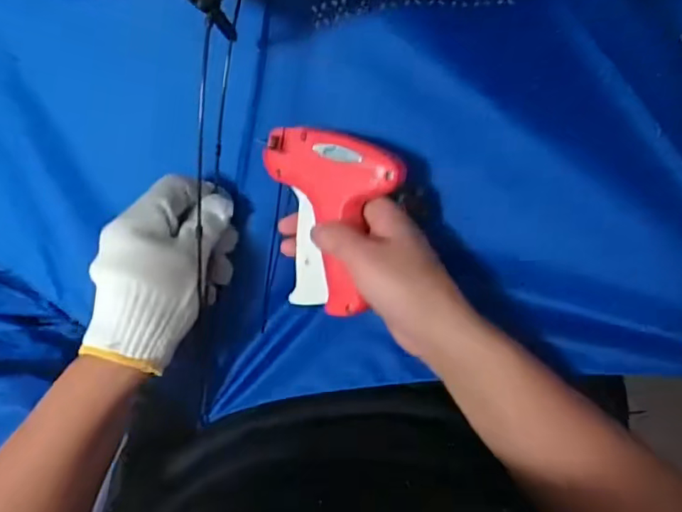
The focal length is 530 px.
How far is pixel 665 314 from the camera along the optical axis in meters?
0.32

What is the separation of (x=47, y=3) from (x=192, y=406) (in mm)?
316

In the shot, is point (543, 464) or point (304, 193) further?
point (304, 193)

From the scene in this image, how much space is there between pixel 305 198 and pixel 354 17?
124mm

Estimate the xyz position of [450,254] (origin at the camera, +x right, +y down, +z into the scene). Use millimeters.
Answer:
(74, -1, 357)

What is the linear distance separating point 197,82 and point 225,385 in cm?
22.6

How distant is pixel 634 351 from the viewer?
0.32 meters

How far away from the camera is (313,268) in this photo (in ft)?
1.19

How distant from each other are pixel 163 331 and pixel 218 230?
0.269 ft

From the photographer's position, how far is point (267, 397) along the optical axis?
1.288ft

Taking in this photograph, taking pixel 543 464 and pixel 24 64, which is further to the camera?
pixel 24 64

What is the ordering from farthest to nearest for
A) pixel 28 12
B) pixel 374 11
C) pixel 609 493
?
pixel 28 12, pixel 374 11, pixel 609 493

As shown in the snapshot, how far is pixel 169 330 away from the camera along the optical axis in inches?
13.03

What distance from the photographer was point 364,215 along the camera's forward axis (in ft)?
1.15

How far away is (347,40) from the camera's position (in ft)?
1.17

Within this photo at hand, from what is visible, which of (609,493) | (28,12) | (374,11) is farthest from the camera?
(28,12)

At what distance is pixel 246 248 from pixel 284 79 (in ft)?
0.41

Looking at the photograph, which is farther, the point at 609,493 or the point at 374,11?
the point at 374,11

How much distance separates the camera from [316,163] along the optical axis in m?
0.34

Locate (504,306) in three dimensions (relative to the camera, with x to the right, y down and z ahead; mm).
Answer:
(107, 33, 345)

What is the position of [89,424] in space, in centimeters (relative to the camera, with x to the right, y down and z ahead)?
(-14.9, 10.0, 31.4)

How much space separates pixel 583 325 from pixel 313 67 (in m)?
0.25

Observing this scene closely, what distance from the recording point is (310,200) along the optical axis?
352 millimetres
